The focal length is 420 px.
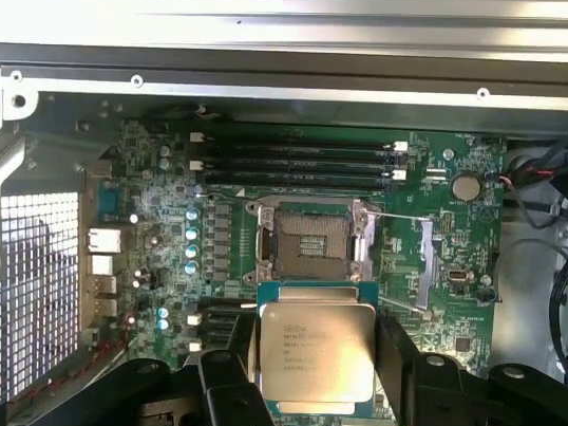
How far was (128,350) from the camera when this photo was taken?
1.094 ft

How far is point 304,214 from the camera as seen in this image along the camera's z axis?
1.051 feet

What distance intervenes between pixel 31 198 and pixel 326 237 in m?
0.20

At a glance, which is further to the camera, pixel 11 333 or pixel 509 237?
pixel 509 237

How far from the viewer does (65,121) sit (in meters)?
0.21

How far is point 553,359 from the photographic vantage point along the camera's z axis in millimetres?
327

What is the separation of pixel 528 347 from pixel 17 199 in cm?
37.0

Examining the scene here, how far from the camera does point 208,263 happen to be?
32.5 centimetres

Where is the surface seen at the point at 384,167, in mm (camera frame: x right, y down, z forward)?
(76, -34, 315)

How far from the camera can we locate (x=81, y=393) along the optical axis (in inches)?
3.49

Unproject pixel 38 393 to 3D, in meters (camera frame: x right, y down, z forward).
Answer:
(-0.143, 0.105, 0.239)

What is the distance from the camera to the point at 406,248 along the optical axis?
322 mm

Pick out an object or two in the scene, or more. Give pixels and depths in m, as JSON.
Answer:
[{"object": "cpu", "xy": [316, 351], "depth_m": 0.140}]

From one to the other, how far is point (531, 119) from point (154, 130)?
10.35 inches

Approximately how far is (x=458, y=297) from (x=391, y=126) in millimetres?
143

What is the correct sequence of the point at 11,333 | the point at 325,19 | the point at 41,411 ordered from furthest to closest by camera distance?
the point at 41,411 → the point at 11,333 → the point at 325,19

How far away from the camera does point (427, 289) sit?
324mm

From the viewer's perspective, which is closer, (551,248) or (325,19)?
(325,19)
